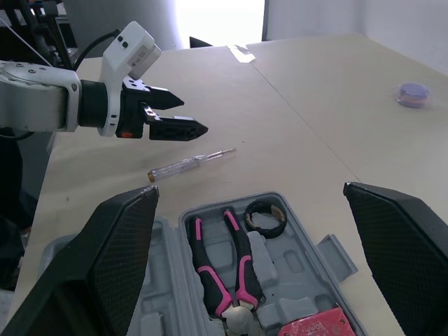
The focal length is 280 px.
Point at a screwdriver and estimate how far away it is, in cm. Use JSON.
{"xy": [185, 164], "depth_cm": 36.8}
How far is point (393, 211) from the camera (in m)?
0.072
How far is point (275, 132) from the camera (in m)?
0.435
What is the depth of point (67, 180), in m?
0.354
